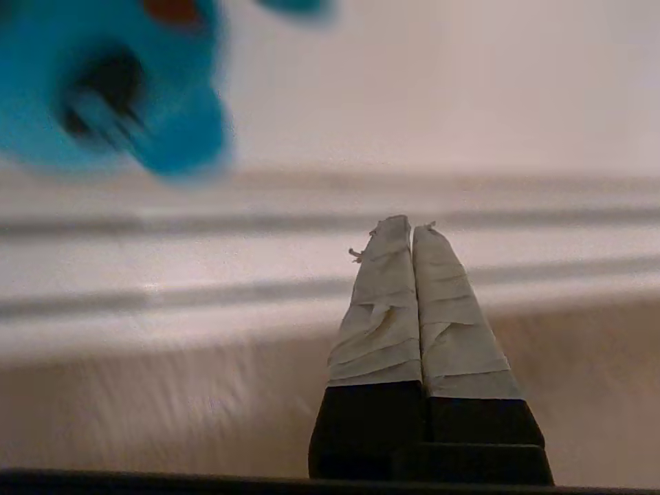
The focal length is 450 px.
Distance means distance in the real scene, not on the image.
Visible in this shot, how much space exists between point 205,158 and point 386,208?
103mm

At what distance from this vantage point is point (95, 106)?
203 mm

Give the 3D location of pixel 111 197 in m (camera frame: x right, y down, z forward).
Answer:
(-0.103, -0.023, 0.218)

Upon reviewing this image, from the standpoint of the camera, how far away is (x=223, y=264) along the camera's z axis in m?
0.25

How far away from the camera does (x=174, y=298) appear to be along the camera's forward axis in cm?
24.7

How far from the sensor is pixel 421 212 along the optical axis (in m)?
0.27

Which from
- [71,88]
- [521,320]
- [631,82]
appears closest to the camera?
[71,88]

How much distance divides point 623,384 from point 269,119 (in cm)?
51.8

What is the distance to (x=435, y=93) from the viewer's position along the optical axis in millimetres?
241

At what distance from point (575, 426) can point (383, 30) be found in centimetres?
48.8

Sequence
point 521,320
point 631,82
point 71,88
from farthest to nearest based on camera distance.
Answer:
point 521,320 → point 631,82 → point 71,88

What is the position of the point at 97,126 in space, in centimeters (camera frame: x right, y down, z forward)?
(-10.3, -5.4, 20.6)

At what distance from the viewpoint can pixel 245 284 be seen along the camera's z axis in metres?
0.25

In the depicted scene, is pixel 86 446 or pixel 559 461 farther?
pixel 559 461

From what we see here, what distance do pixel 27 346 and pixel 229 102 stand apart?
0.16 meters

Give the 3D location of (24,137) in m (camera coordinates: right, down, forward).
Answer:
(-0.130, -0.047, 0.200)

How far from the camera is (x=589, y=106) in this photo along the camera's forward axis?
272mm

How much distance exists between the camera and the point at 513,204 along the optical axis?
11.22 inches

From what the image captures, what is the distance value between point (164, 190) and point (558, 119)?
234mm

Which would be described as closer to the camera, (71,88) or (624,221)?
(71,88)

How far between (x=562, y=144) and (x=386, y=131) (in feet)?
0.41

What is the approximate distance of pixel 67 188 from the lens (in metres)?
0.21
